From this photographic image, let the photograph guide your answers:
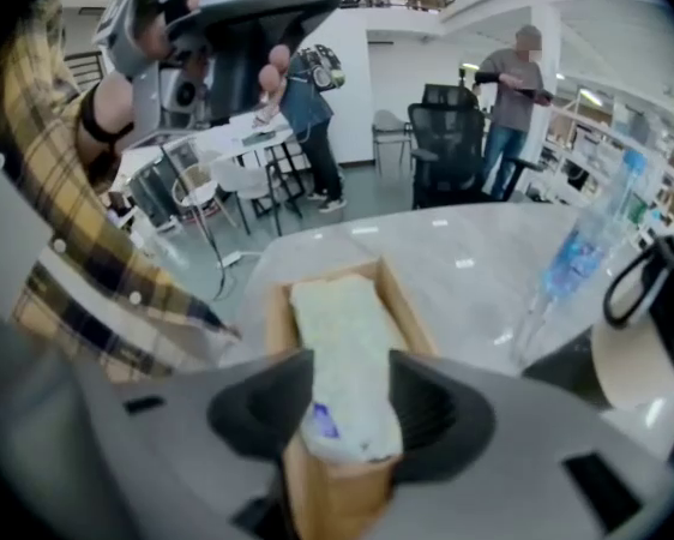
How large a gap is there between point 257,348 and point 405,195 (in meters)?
2.14

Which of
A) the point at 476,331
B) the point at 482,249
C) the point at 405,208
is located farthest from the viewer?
the point at 405,208

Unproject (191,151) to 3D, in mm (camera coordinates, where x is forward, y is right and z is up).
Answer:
(1925, -2144, 1694)

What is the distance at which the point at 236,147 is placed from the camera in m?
1.46

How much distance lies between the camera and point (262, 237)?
178.4cm

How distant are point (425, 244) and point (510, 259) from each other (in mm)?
151

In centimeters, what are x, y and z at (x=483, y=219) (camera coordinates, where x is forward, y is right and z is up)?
(29.6, 30.0, 10.3)

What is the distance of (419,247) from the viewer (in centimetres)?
27.0

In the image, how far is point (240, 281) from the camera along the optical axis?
4.596 feet

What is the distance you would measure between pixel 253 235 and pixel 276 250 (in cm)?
172.6

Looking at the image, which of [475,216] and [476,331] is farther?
[475,216]

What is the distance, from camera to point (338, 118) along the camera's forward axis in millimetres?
1990

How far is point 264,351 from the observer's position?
0.653 ft

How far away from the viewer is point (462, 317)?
0.19 metres

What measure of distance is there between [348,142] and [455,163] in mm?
1908

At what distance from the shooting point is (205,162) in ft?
5.58

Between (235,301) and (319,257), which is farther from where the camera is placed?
(235,301)

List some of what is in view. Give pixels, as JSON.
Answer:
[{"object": "pale tissue pack", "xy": [343, 359]}]
